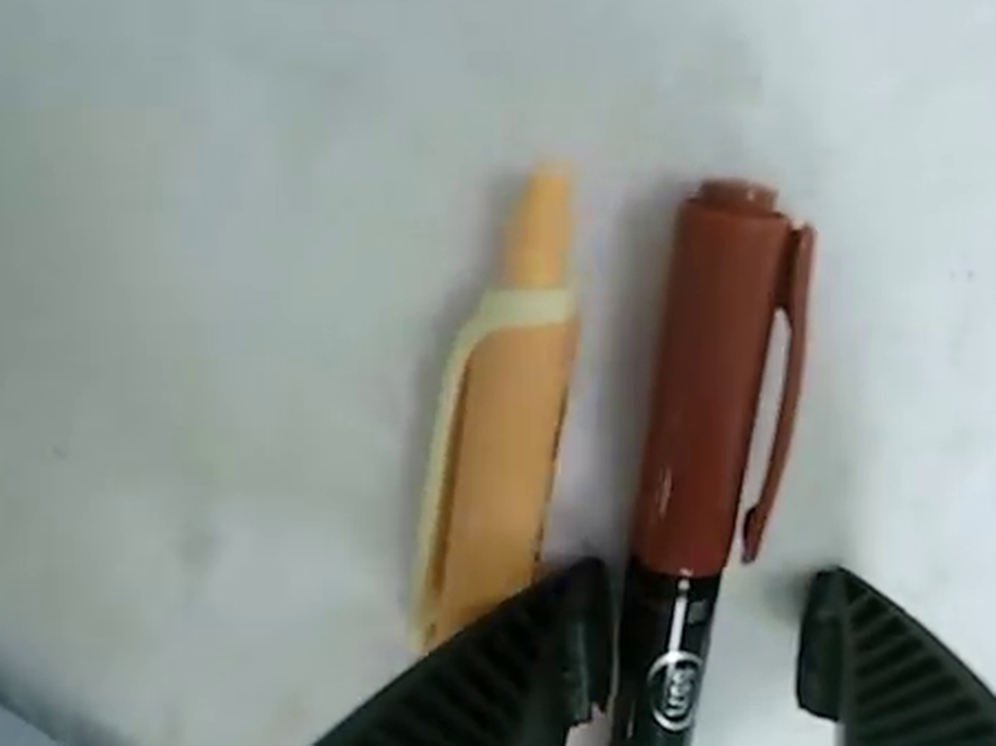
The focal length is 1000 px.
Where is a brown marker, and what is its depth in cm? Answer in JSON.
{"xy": [714, 407], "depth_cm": 12.6}
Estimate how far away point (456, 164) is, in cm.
12.0
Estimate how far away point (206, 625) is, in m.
0.147
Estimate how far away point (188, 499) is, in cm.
13.8
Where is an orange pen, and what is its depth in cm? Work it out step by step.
Location: (500, 429)
Edges: (439, 398), (563, 419)
Size in pixels = sqrt((563 - 439)^2 + (419 - 398)^2) = 126 px
Real size ≈ 1.7 cm
Depth = focal length * real size / size in pixels = 1000 * 1.7 / 126 = 13.5 cm
